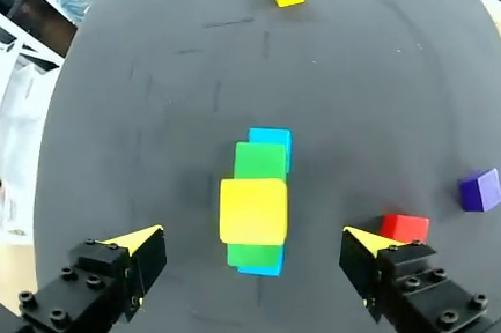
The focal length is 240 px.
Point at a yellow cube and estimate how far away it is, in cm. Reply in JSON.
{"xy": [252, 202], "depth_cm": 12.2}
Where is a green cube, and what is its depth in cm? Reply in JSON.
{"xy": [257, 160], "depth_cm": 14.6}
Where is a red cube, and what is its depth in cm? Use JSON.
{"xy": [398, 228], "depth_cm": 14.3}
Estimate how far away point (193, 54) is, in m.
0.249
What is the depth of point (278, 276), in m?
0.179
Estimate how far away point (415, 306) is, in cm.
4.3
